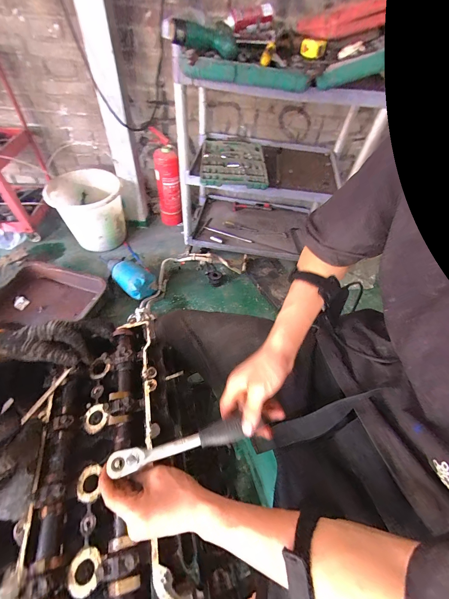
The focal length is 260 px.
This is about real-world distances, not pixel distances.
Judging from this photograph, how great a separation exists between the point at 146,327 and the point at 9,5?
163.9 cm

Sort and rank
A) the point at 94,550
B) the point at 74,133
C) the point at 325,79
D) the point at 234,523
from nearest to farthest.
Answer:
the point at 234,523, the point at 94,550, the point at 325,79, the point at 74,133

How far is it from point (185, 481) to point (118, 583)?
0.377ft

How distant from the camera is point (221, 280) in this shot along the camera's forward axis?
4.329 ft

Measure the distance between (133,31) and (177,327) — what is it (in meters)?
1.452

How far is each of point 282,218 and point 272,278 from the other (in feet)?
1.396

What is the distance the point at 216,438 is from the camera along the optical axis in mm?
325

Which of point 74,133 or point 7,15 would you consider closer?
point 7,15

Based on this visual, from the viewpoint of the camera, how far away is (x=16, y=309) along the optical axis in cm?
116.6

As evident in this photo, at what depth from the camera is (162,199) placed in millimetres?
1553

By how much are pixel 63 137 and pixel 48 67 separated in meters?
0.295

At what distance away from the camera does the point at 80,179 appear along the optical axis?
4.428 ft

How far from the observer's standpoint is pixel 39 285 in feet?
4.040

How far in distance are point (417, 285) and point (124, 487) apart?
38.5cm

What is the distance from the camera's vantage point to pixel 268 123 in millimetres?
1440

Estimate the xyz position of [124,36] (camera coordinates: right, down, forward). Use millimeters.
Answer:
(-440, -1157, 1146)

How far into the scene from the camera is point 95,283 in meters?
1.159

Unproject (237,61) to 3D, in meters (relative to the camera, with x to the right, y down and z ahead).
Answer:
(0.038, -0.708, 0.775)

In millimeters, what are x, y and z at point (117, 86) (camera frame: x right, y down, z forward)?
(-483, -961, 1172)

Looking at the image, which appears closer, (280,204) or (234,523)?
(234,523)

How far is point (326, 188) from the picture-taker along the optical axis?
1.177 metres

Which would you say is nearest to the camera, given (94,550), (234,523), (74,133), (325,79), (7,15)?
(234,523)
